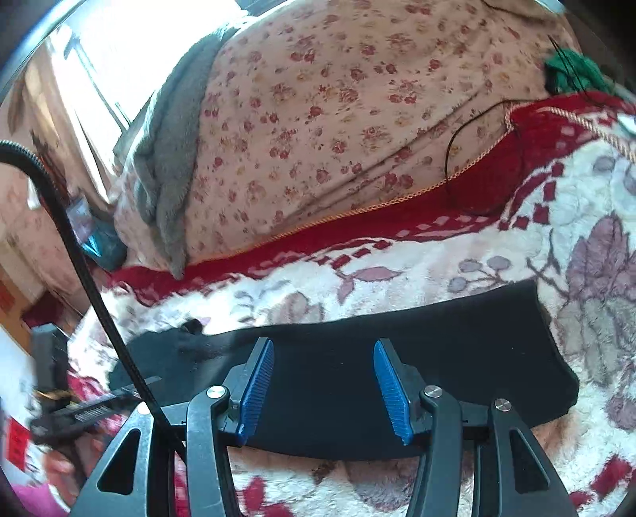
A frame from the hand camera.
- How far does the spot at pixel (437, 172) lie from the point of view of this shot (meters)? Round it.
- 0.34 meters
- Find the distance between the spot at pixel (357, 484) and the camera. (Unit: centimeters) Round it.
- 12 centimeters
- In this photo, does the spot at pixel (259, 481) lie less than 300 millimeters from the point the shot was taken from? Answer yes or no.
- yes
